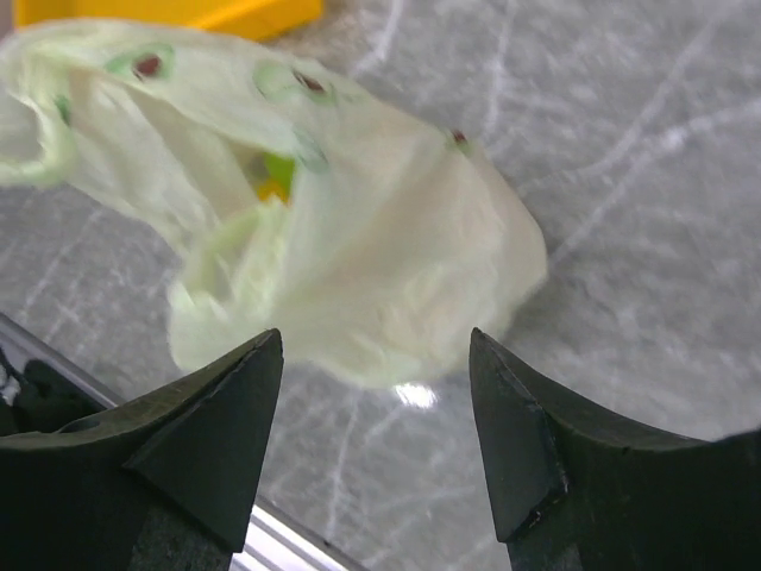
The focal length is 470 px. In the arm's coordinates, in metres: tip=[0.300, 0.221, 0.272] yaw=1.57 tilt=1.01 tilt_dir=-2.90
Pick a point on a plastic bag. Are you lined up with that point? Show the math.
Plastic bag: pixel (347, 225)
Where the gripper would land if it went straight down: (460, 334)
Offset right in the picture ≈ -0.047 m
Offset up in the picture ≈ 0.055 m
Picture right, in the arm's axes = (cos(yaw), sin(yaw)) = (cos(1.57), sin(1.57)) = (0.001, 1.000)
Picture up, in the arm's axes = (-sin(yaw), cos(yaw)) = (-1.000, 0.001)
Move = offset right · picture right + offset up · picture up = -0.047 · (0.001, 1.000) + 0.055 · (-1.000, 0.001) = (-0.055, -0.047) m
Target = tip + move = (0.300, 0.221) + (-0.055, -0.047) = (0.245, 0.174) m
Distance to move = √((-0.055)² + (-0.047)²) = 0.072 m
Lined up (within 0.02 m)? 0.072 ≥ 0.02, so no
